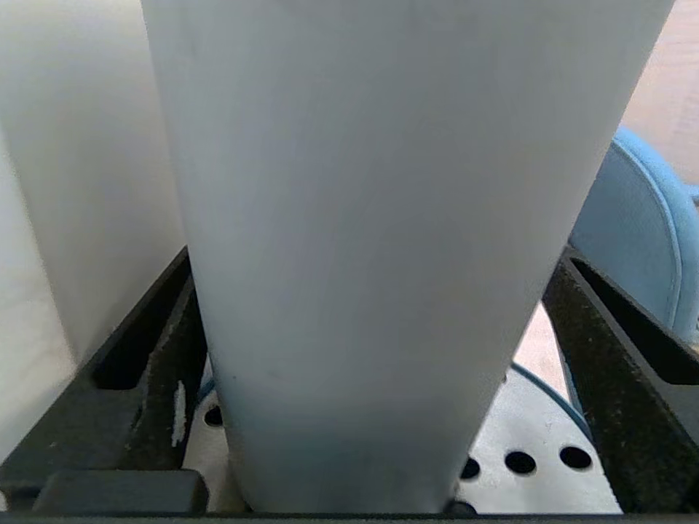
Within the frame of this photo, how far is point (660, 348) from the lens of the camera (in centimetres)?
8.8

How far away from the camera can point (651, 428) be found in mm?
76

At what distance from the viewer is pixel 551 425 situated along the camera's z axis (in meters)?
0.150

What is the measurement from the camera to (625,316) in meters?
0.095

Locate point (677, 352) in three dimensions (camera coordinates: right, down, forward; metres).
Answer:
(0.059, 0.016, 0.086)

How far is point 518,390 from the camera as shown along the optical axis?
0.163m

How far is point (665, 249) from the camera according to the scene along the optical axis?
0.569 m

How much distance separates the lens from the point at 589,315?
0.097 m

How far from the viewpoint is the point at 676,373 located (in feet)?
0.279

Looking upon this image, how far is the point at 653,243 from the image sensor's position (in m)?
0.582
